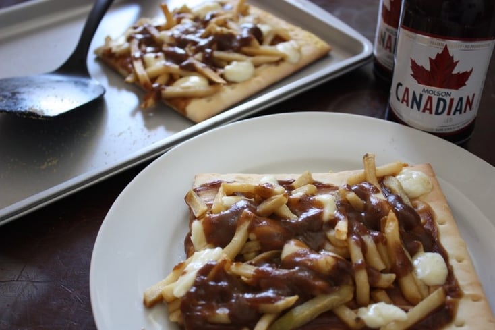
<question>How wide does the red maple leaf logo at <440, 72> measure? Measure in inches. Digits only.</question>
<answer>1.6</answer>
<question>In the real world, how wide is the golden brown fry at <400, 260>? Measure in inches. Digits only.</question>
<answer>0.4</answer>
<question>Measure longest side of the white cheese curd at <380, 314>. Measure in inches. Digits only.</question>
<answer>1.0</answer>
